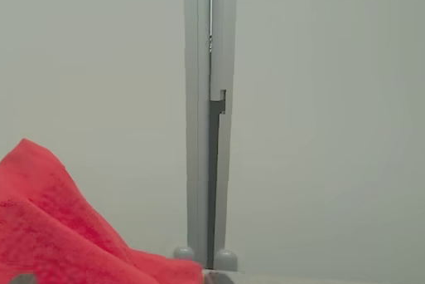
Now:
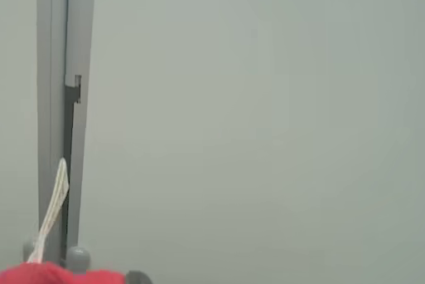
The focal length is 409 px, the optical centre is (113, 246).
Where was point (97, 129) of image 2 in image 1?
[241, 135]
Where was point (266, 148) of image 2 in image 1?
[418, 128]
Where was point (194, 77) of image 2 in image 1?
[335, 72]
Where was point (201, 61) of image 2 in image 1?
[342, 56]
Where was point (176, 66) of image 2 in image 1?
[317, 64]
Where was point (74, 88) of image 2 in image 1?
[220, 102]
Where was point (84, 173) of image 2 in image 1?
[229, 179]
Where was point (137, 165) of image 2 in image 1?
[282, 163]
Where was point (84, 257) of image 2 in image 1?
[232, 258]
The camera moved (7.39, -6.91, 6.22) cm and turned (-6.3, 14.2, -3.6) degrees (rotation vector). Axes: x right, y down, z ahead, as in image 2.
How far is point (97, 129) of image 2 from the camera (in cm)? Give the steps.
In image 1: (241, 135)
Lens distortion: small
Corrected for the turn = (241, 135) rotated by (6.3, -14.2, 3.6) degrees = (146, 97)
Parallax in x = 146 - 97 = 49 px
Pixels from centre = 146 - 113 = 33 px
Depth = (focal length × move right - pixels from centre × move ahead) / parallax = (409 × 7.39 - 33 × 6.22) / 49 = (3022.51 - 205.26) / 49 = 2817.25 / 49 = 57.5 cm
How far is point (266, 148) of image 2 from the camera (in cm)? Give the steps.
In image 1: (418, 128)
Lens distortion: too large to triangulate
Estimated depth ≈ 54.5 cm
